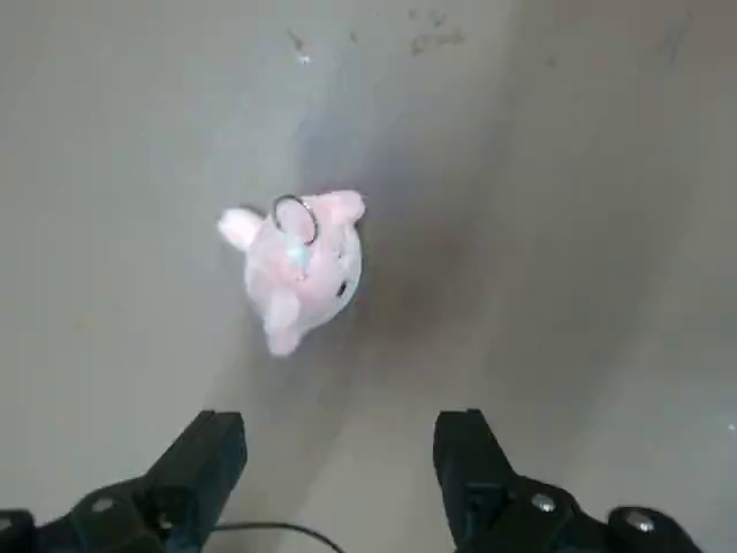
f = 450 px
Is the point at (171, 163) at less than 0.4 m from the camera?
yes
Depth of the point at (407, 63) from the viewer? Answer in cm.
30.0 cm
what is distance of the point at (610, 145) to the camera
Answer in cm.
31.8 cm
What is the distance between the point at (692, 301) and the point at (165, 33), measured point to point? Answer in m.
0.425 m
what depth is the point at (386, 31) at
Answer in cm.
29.5 cm
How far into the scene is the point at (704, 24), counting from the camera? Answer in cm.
30.9 cm
